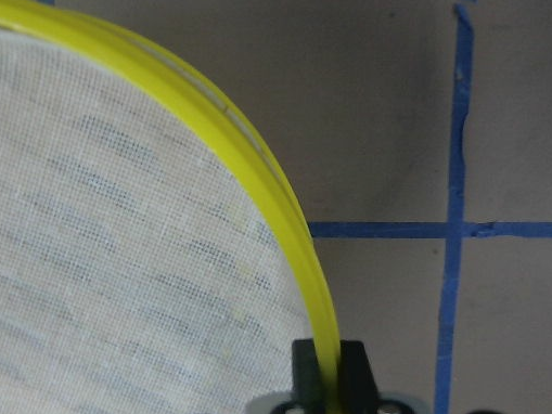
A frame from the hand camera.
Is the gap between the camera and point <390, 367> smaller than 200 mm? Answer in JSON. Answer: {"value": false}
Guess how far point <116, 382> is from the lens. [mm] Answer in JSON. Answer: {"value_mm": 186}
From the camera's point of view, is point <1, 8> or point <135, 339> farther away? Answer in JSON. Answer: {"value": "point <135, 339>"}
From this vantage point, how far off is point <290, 332> (mm)? Answer in JSON. Answer: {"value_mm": 169}
How far is point <92, 29> from where the picture was taken (mm)? Answer in JSON. Answer: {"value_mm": 127}
What's the distance between point <390, 367> and point <1, 8> (mm)? Answer in JSON. Answer: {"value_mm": 292}
